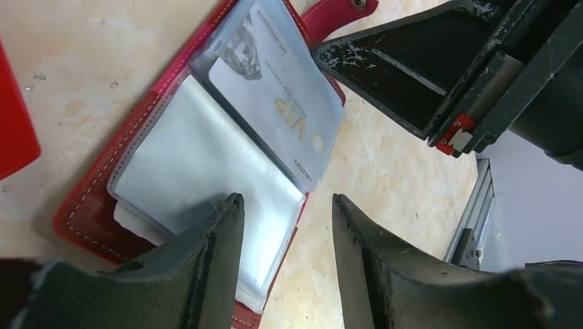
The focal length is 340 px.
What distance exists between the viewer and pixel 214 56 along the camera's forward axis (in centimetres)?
14.3

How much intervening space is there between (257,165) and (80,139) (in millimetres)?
74

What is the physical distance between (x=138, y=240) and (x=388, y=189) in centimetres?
21.8

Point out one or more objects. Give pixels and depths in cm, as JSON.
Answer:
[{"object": "pale blue-grey credit card", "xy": [278, 99], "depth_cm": 17.2}, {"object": "card holder", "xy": [82, 216], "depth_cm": 10.8}]

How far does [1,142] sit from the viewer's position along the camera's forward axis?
2.51 inches

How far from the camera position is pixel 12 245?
0.310 ft

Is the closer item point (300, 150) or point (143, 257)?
point (143, 257)

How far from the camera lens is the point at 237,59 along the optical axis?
15.3 centimetres

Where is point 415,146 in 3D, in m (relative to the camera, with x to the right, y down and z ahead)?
(0.125, -0.019, 0.345)

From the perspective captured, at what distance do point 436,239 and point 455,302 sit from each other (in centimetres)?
36.9

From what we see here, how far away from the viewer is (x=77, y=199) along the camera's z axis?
0.107 metres

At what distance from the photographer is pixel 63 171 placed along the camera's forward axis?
105 millimetres

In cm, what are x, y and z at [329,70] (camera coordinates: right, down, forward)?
(2.2, -5.4, 19.4)

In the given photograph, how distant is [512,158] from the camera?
0.603m

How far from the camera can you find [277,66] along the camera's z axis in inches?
6.80

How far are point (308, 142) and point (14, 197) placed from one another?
0.132 m

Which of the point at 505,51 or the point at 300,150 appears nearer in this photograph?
the point at 505,51

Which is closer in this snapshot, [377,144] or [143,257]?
[143,257]
